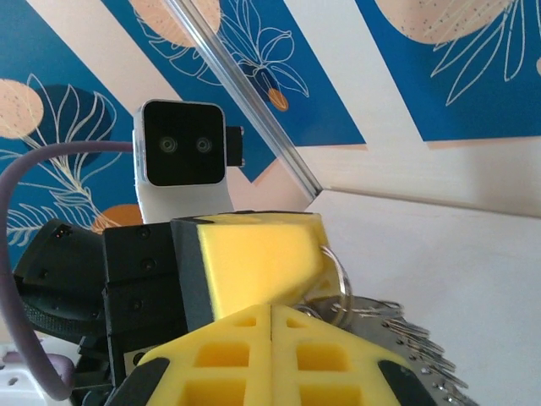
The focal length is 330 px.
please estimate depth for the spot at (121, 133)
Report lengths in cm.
about 69.0 cm
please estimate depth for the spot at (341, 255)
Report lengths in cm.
about 64.5 cm
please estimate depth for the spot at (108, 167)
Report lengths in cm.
about 68.5 cm
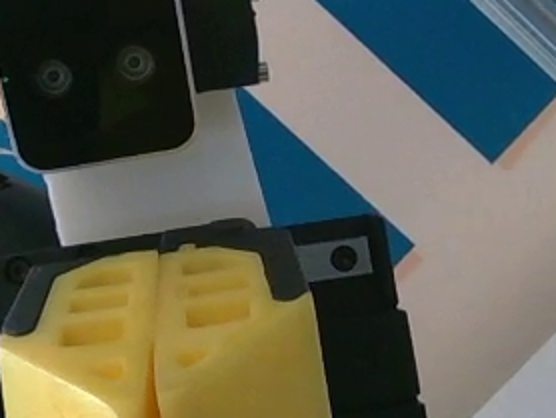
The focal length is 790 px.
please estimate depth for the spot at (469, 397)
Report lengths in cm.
about 82.6 cm
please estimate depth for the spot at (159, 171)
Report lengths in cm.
about 18.1 cm
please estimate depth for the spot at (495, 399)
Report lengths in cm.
about 75.4 cm
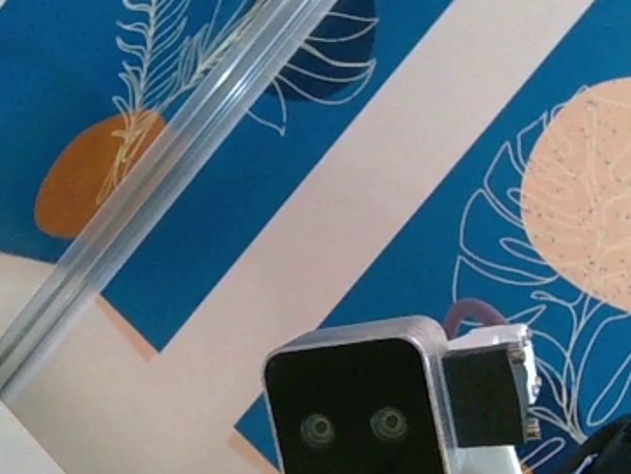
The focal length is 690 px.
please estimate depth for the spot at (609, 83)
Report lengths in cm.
about 66.4 cm
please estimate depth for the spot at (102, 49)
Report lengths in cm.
about 57.9 cm
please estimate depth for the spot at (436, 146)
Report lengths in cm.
about 69.1 cm
